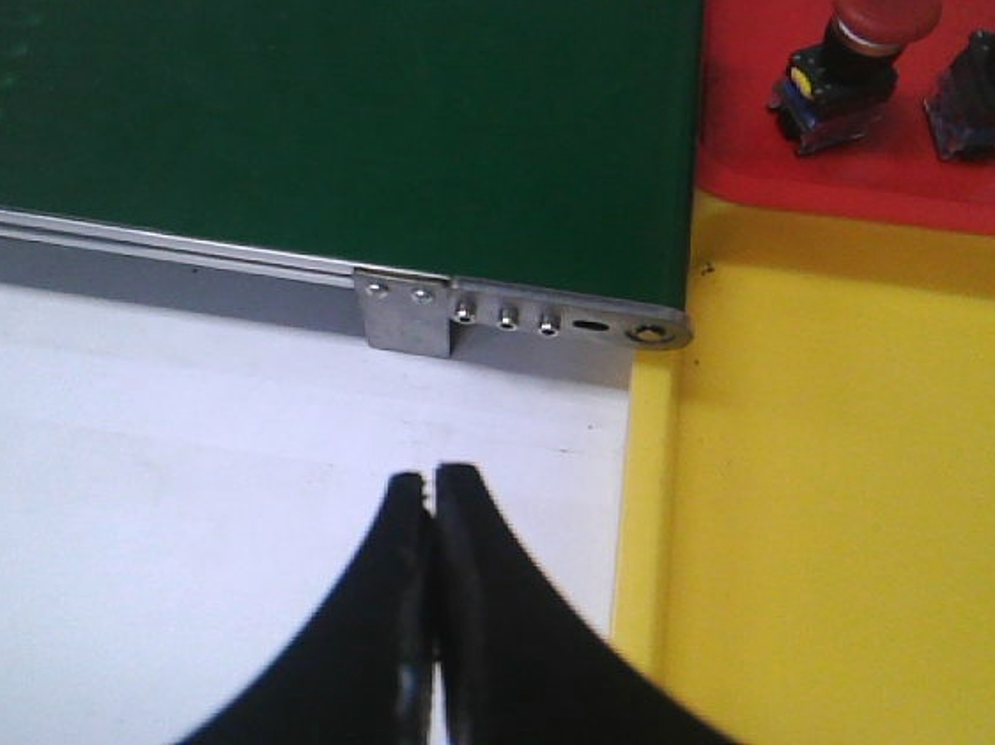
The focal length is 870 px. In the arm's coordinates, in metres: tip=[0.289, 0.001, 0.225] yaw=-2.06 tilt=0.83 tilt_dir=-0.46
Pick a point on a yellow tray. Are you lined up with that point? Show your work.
Yellow tray: pixel (808, 590)
Where the gripper would land if lowered vertically: (472, 666)
Gap right in the picture ≈ 0.117 m
Gap up in the picture ≈ 0.023 m
Picture right, in the arm's axes = (cos(yaw), sin(yaw)) = (cos(-2.06), sin(-2.06)) = (-0.470, -0.883)
Picture up, in the arm's axes = (-sin(yaw), cos(yaw)) = (0.883, -0.470)
Move = gap right · picture right + gap up · picture up = 0.117 · (-0.470, -0.883) + 0.023 · (0.883, -0.470) = (-0.035, -0.114) m
New position = tip + move = (0.289, 0.001) + (-0.035, -0.114) = (0.254, -0.113) m
Length of the move = √((-0.035)² + (-0.114)²) = 0.119 m
Lined up (within 0.02 m)? 0.119 ≥ 0.02, so no
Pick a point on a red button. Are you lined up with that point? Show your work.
Red button: pixel (886, 0)
Where the gripper would land if lowered vertically: (472, 666)
Gap right in the picture ≈ 0.156 m
Gap up in the picture ≈ 0.210 m
Picture right, in the arm's axes = (cos(yaw), sin(yaw)) = (cos(-2.06), sin(-2.06)) = (-0.470, -0.883)
Picture up, in the arm's axes = (-sin(yaw), cos(yaw)) = (0.883, -0.470)
Move = gap right · picture right + gap up · picture up = 0.156 · (-0.470, -0.883) + 0.210 · (0.883, -0.470) = (0.112, -0.236) m
New position = tip + move = (0.289, 0.001) + (0.112, -0.236) = (0.401, -0.235) m
Length of the move = √(0.112² + (-0.236)²) = 0.261 m
Lined up (within 0.02 m)? 0.261 ≥ 0.02, so no
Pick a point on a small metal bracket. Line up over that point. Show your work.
Small metal bracket: pixel (402, 307)
Where the gripper would land if lowered vertically: (472, 666)
Gap right in the picture ≈ -0.020 m
Gap up in the picture ≈ 0.112 m
Picture right, in the arm's axes = (cos(yaw), sin(yaw)) = (cos(-2.06), sin(-2.06)) = (-0.470, -0.883)
Picture up, in the arm's axes = (-sin(yaw), cos(yaw)) = (0.883, -0.470)
Move = gap right · picture right + gap up · picture up = -0.020 · (-0.470, -0.883) + 0.112 · (0.883, -0.470) = (0.108, -0.035) m
New position = tip + move = (0.289, 0.001) + (0.108, -0.035) = (0.397, -0.034) m
Length of the move = √(0.108² + (-0.035)²) = 0.114 m
Lined up before moving (within 0.02 m)? 0.114 ≥ 0.02, so no
